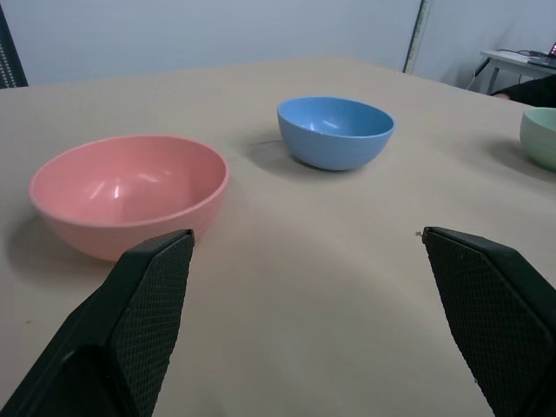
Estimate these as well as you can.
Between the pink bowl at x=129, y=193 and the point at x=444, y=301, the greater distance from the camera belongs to the pink bowl at x=129, y=193.
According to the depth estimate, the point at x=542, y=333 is 6.0 cm from the camera.
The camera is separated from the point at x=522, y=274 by 6.9 cm.
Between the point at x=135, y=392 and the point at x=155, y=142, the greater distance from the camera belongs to the point at x=155, y=142.
